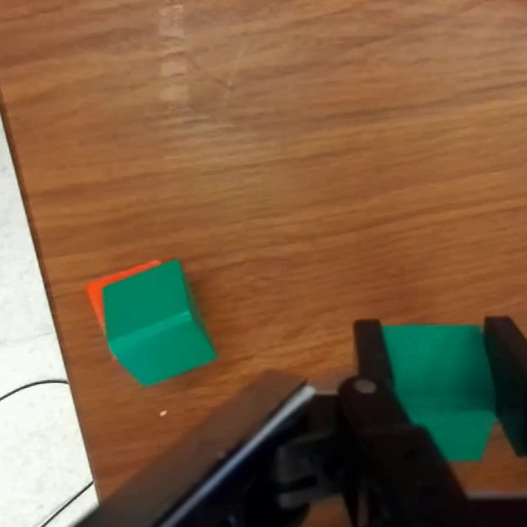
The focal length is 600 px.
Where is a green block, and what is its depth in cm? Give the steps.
Pixel: (160, 344)
Edge pixels: (133, 275), (173, 375)
Apparent size = √((173 − 133)² + (375 − 275)²) = 108 px
Actual size ≈ 3.7 cm
Depth = focal length × actual size ÷ apparent size = 600 × 3.7 ÷ 108 = 20.6 cm
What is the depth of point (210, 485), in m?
0.095
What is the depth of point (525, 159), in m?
0.238
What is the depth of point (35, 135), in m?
0.230
